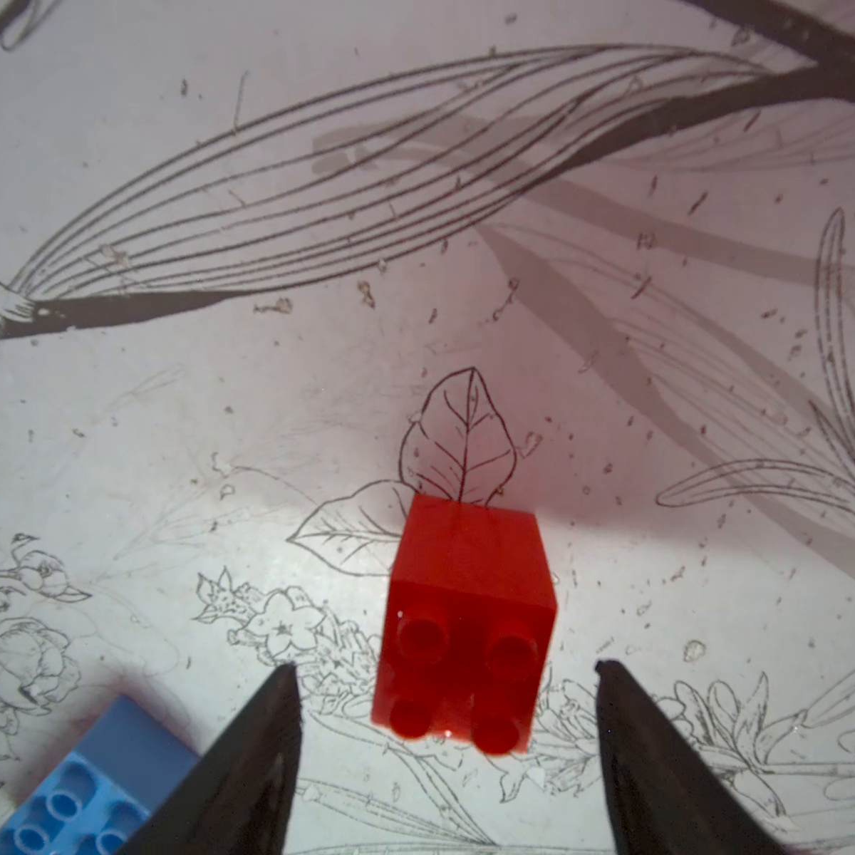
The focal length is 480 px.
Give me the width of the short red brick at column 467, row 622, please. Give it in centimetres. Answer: Approximately 3.1 cm.
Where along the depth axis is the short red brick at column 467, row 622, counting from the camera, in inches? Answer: Approximately 3.5 in.
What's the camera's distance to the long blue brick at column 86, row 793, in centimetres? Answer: Approximately 12.7 cm.
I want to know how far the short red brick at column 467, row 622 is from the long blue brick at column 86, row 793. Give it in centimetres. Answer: Approximately 12.1 cm.
